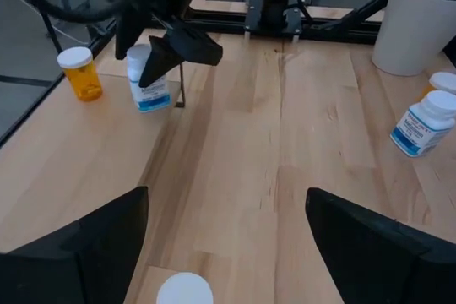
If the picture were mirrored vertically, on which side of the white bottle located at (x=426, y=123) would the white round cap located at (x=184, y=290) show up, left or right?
left
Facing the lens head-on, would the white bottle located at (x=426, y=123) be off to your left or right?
left
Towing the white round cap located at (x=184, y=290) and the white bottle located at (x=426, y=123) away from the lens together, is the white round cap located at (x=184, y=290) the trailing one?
yes
